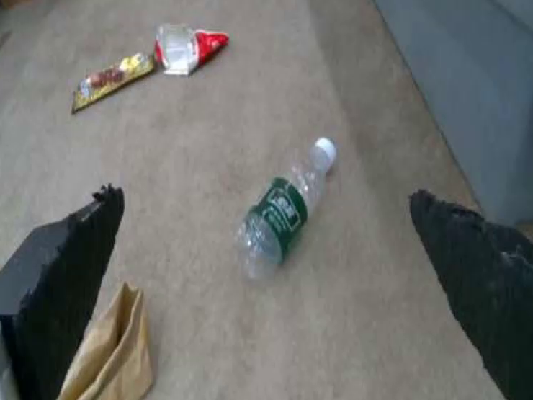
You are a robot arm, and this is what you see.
The tan paper bag at (110, 372) and the red-and-white packet at (182, 47): which one is nearer to the camera?
The tan paper bag

What is the true 3D distance from the red-and-white packet at (182, 47) to the tan paper bag at (110, 372)? A rough figure will do.
53 centimeters

longest dimension the red-and-white packet at (182, 47)
A rough figure will do.
14 centimeters

How far off is the green label at (281, 206) from whoever took this picture? A rough figure will do.
41 centimeters

